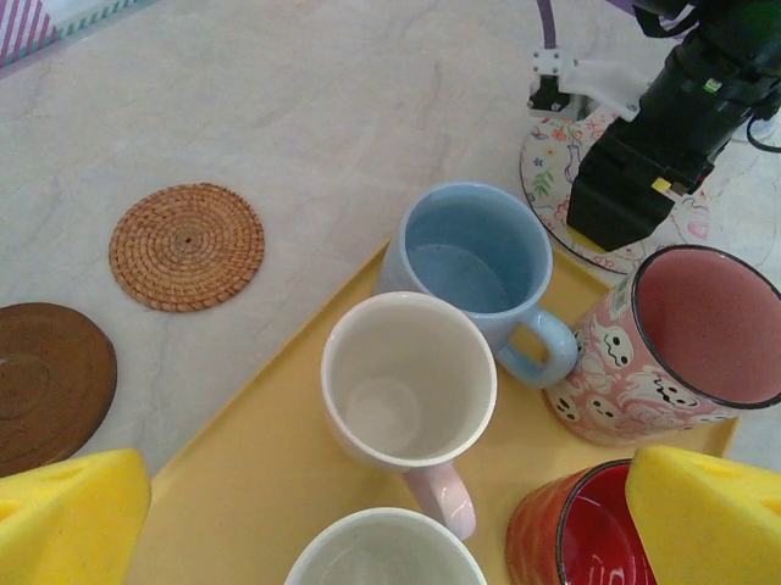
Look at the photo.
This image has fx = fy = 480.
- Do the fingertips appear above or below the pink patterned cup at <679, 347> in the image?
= below
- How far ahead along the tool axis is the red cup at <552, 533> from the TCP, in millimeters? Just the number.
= 79
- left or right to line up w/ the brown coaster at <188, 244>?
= left
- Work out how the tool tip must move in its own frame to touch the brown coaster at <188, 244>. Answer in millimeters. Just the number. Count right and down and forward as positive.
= -141, 47, 258
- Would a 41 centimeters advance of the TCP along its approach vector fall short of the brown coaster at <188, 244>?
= no
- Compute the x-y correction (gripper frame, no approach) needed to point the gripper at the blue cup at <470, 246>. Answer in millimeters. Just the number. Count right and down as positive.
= 63, 50
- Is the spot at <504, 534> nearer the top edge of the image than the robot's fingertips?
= no
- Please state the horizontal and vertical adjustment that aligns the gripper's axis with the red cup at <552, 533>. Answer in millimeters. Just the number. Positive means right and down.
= 76, 121
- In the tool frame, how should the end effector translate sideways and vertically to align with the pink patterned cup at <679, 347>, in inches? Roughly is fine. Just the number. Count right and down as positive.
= 7, 3
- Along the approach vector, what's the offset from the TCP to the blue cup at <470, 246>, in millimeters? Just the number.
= 262
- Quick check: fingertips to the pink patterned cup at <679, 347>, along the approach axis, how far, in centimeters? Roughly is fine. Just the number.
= 18
